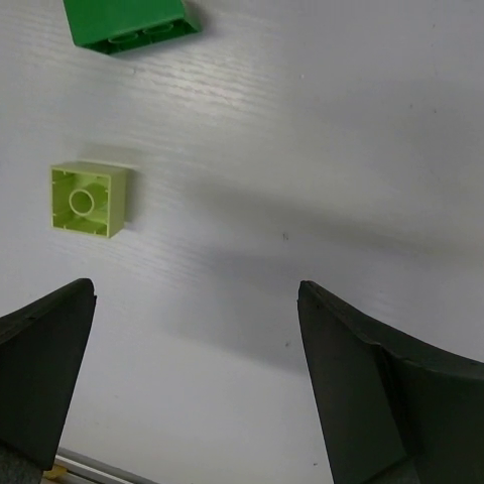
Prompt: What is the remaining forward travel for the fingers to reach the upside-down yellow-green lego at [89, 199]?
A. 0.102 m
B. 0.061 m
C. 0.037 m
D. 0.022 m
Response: B

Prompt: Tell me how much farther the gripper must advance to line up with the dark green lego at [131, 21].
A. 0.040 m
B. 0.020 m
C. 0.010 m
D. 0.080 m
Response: D

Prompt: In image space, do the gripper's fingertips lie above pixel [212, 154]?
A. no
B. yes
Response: A

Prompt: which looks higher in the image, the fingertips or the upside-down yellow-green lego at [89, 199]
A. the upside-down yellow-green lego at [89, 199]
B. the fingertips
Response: A

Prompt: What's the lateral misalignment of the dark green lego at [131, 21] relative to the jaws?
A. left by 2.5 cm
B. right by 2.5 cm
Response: A

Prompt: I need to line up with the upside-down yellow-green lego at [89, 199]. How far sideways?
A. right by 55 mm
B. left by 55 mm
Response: B

